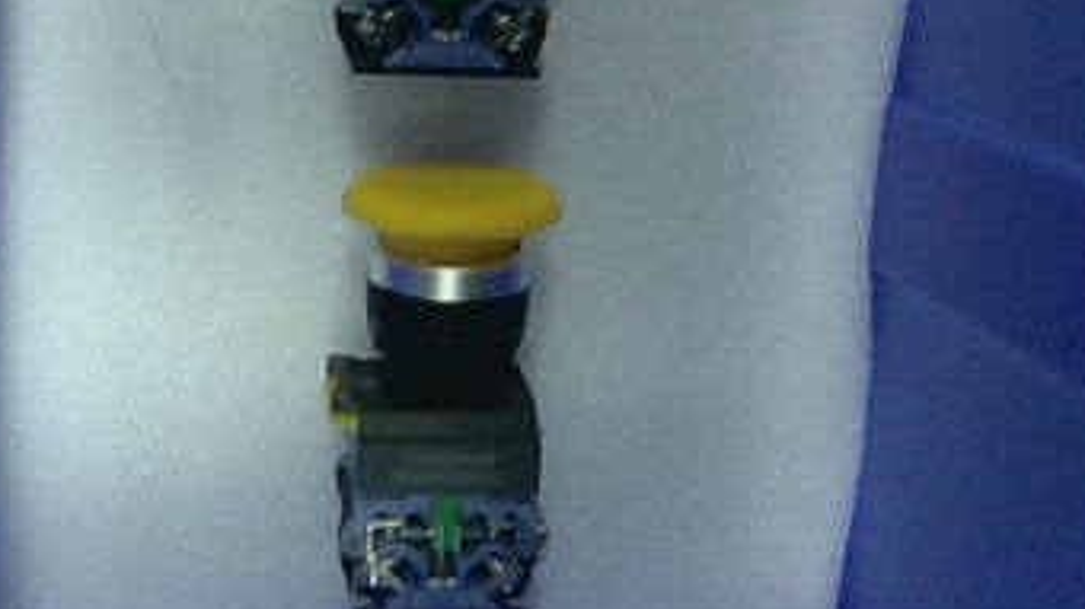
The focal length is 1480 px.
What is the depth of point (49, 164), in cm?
27.8
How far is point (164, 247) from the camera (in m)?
0.282
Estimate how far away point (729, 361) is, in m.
0.287
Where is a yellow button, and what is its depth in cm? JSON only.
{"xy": [438, 215], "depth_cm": 25.2}
